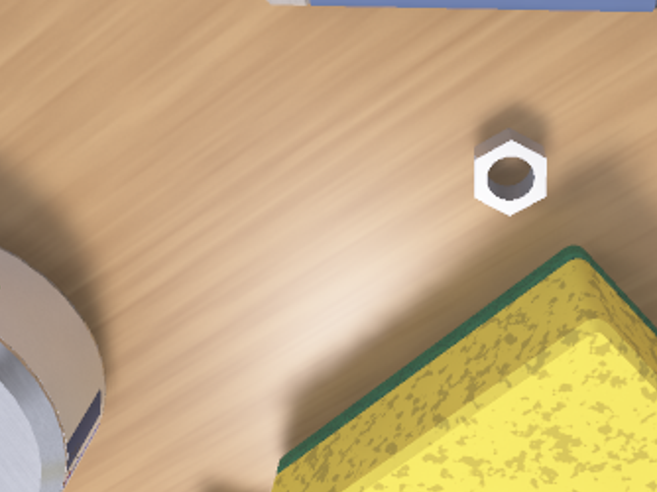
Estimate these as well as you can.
How far away from the viewer does the nut at (520, 189) sit? Give it in inches. No need to be exact. Format: JSON
Answer:
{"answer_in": 8}
Looking at this photo, would you say point (394, 2) is nearer to the camera than point (390, 225)? Format: JSON
Answer:
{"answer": true}
the camera and the sponge at (510, 479) more than 20 inches apart? Format: JSON
Answer:
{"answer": false}
Estimate depth: point (528, 463). Give it in inches. No need to be exact. Format: JSON
Answer:
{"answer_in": 7}
How far back from the lens is point (256, 60)? Give it in inches. No need to be exact. Format: JSON
Answer:
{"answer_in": 7}
How far off is point (559, 300) from whoever took this picture? Give it in inches. No need to be exact. Format: JSON
Answer:
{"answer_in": 7}
Point (583, 272) is how far from the camera? Give it in inches. No need to be exact. Format: JSON
Answer:
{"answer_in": 7}
